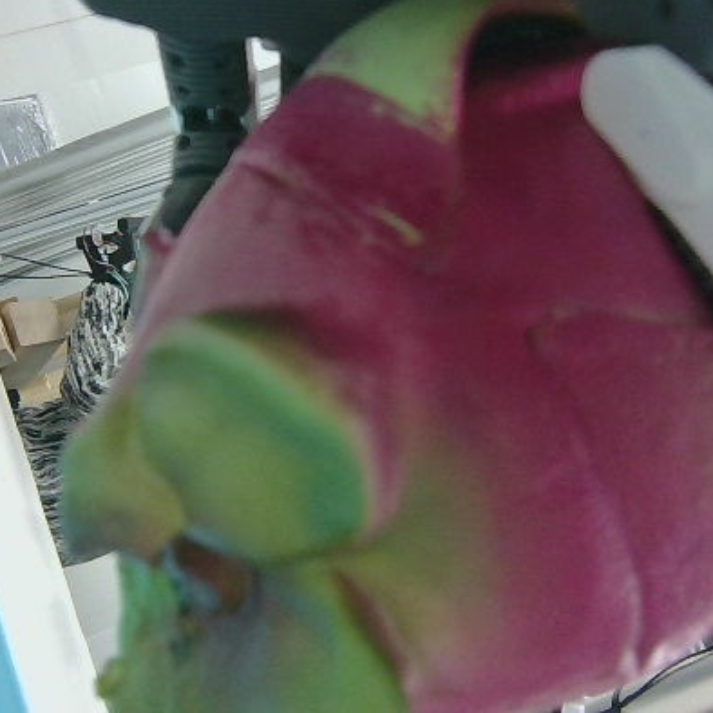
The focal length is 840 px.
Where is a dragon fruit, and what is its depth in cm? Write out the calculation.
Pixel: (435, 449)
Endpoints: (123, 587), (670, 243)
Span in pixels = √((670 − 123)² + (587 − 243)²) = 646 px
True span ≈ 6.9 cm
Depth = focal length × true span ÷ span in pixels = 840 × 6.9 ÷ 646 = 9.0 cm
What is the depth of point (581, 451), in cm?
8.2
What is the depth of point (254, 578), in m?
0.084
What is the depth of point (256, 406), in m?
0.079
